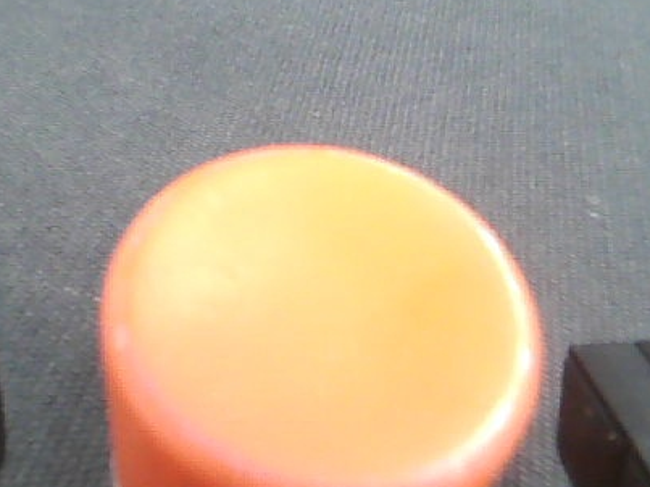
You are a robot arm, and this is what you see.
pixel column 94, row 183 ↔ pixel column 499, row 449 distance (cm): 13
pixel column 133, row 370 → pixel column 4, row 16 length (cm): 17
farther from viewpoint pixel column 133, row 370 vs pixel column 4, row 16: pixel column 4, row 16
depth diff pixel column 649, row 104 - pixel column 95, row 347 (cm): 8
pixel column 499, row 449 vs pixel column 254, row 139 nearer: pixel column 499, row 449
